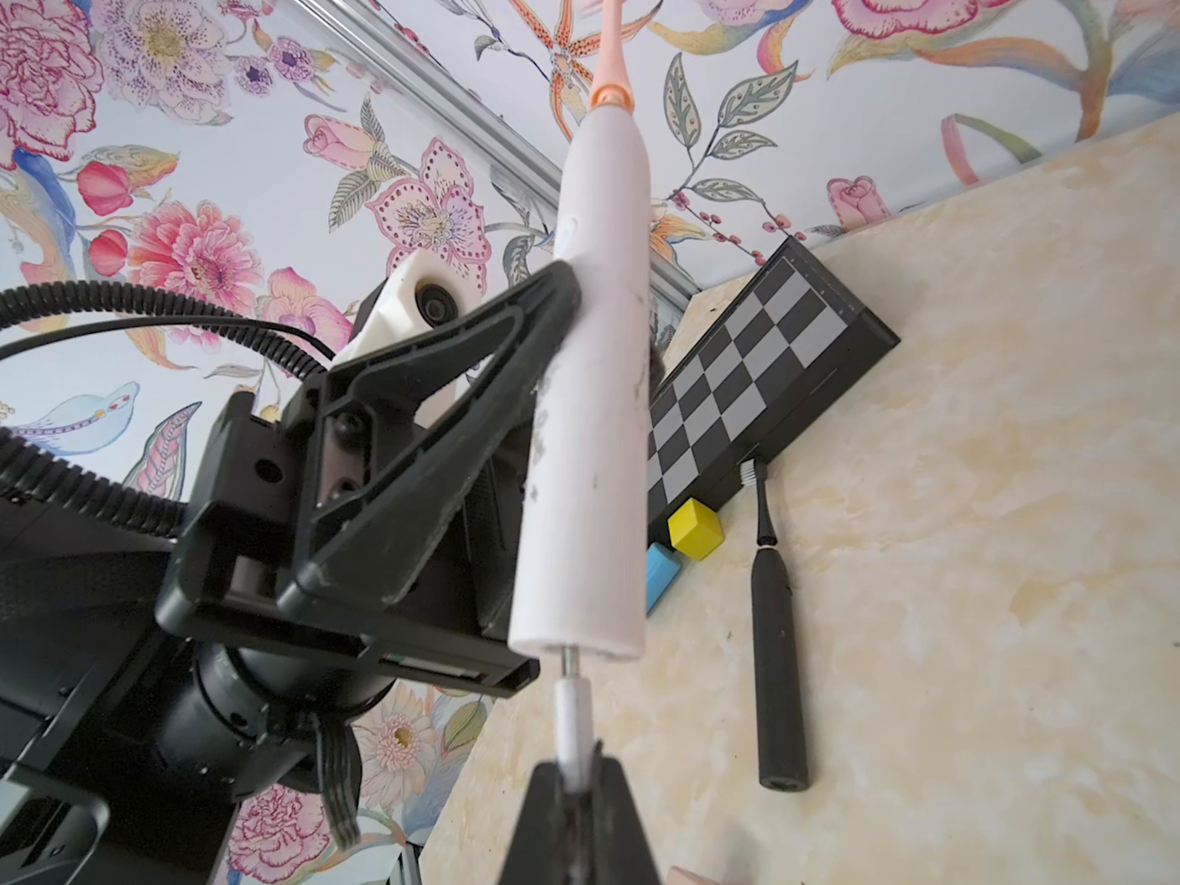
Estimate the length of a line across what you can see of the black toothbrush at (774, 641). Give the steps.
Real size ≈ 21.0 cm
Endpoints: (761, 461), (785, 791)
Size in pixels = √((785 - 761)² + (791 - 461)²) = 331 px
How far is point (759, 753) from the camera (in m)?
0.296
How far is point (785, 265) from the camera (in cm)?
46.9
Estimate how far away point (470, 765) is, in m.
0.627
